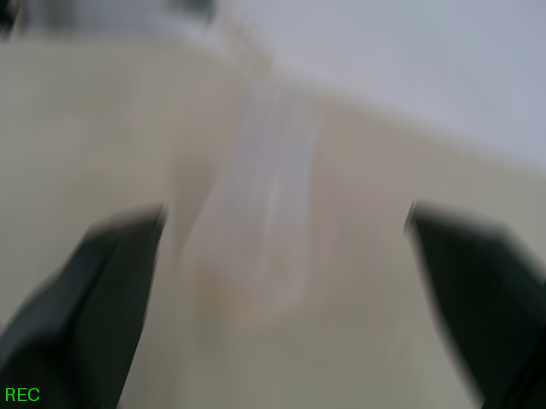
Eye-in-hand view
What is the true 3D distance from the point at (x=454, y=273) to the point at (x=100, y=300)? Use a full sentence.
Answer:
Taking depth into account, the point at (x=454, y=273) and the point at (x=100, y=300) are 73 mm apart.
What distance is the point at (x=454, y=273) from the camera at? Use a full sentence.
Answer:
Looking through the camera, the point at (x=454, y=273) is about 79 mm away.
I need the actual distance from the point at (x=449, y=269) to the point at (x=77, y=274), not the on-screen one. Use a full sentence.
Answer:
Taking depth into account, the point at (x=449, y=269) and the point at (x=77, y=274) are 78 mm apart.
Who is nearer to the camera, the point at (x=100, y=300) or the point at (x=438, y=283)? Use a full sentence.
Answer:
Between the point at (x=100, y=300) and the point at (x=438, y=283), the one closer to the camera is the point at (x=100, y=300).
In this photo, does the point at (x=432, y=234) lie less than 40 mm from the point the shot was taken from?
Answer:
no
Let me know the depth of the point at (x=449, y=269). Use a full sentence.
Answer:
The estimated depth of the point at (x=449, y=269) from the camera is 81 mm.
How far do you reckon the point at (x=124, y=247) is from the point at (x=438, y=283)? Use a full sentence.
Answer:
The distance separating the point at (x=124, y=247) and the point at (x=438, y=283) is roughly 73 mm.
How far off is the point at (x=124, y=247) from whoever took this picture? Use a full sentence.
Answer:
The scene depth at the point at (x=124, y=247) is 73 mm.
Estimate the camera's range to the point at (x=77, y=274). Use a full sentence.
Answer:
Along the camera's viewing axis, the point at (x=77, y=274) is 64 mm out.
